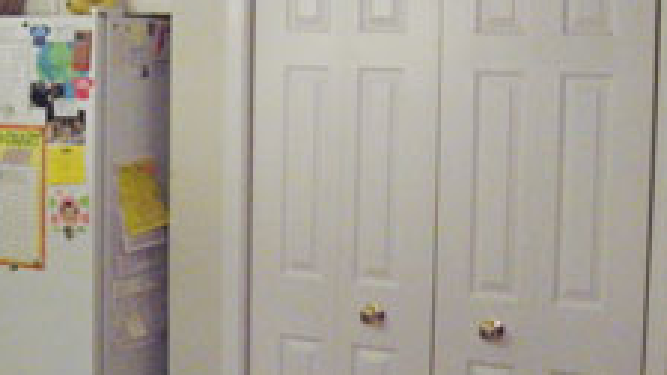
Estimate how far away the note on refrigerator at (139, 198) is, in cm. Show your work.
Edge pixels: (135, 160), (148, 234)
Real size: about 22.9 cm
Size in pixels = sqrt((148 - 135)^2 + (234 - 160)^2) = 75 px
Focal length: about 1330 px
Depth = focal length * real size / size in pixels = 1330 * 22.9 / 75 = 406.1 cm
